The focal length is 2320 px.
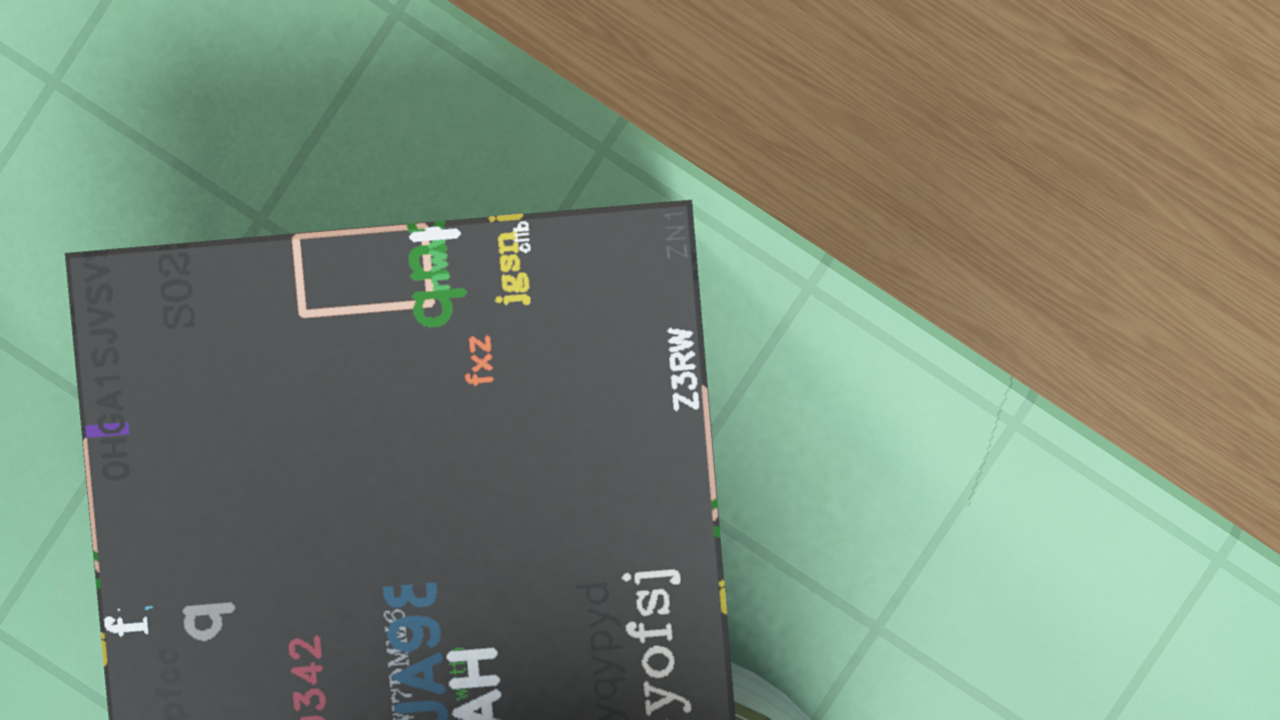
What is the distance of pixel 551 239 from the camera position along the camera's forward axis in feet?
0.963

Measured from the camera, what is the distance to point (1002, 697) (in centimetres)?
41.4

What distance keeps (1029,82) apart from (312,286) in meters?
1.081

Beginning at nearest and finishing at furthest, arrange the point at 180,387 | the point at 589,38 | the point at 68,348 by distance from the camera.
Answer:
the point at 180,387 < the point at 68,348 < the point at 589,38

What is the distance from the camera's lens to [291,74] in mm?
410

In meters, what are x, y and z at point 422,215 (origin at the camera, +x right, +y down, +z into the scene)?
(-0.038, -0.026, 0.411)

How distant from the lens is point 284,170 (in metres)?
0.411

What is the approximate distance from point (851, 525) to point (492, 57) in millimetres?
104

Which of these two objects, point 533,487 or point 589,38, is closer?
point 533,487

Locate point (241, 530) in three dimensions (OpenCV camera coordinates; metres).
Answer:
(-0.051, 0.022, 0.295)

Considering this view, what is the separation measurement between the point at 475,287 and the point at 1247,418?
1.109 m

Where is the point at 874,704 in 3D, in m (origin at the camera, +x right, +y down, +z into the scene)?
(0.042, 0.061, 0.414)

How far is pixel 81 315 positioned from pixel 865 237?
1.062 meters

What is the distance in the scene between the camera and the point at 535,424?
0.294 metres

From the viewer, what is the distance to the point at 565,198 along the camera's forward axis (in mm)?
411

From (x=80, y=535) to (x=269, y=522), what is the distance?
0.428 feet

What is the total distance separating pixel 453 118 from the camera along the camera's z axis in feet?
1.347

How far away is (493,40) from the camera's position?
41.1cm

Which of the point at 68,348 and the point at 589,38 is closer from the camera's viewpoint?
the point at 68,348

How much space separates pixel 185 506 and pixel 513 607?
0.143 ft

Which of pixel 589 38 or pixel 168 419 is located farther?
pixel 589 38

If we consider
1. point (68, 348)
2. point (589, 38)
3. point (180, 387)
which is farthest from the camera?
point (589, 38)

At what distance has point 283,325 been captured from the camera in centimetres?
29.4
